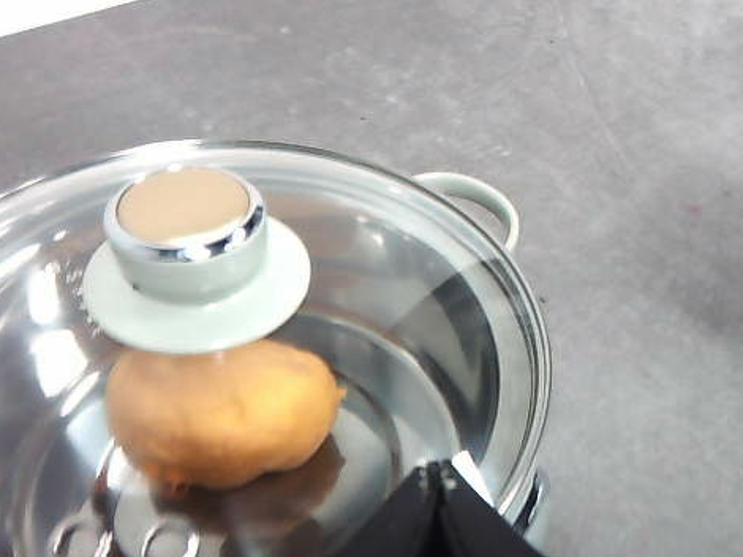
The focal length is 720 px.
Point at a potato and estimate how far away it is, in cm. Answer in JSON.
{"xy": [218, 418], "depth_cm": 26.0}
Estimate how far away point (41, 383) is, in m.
0.30
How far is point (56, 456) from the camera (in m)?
0.29
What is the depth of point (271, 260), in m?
0.23
